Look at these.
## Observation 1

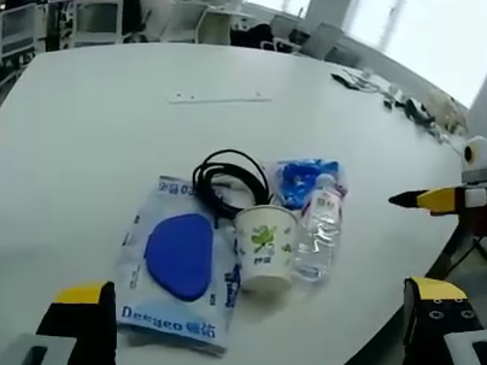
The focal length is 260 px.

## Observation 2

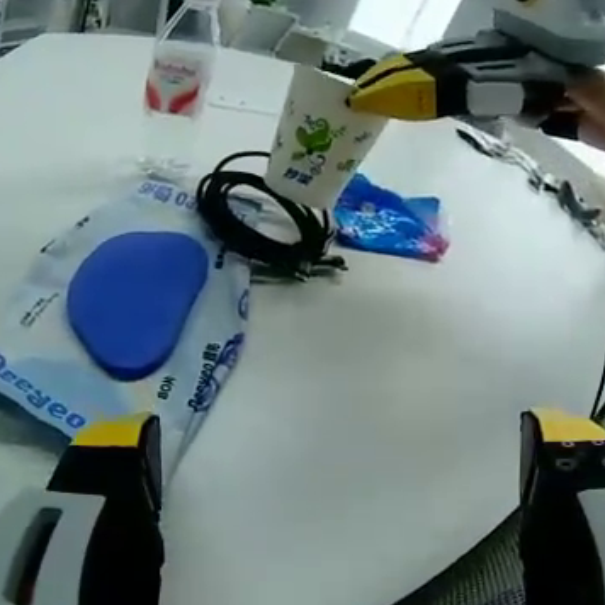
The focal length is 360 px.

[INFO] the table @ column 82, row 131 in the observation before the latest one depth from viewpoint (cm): 38.9
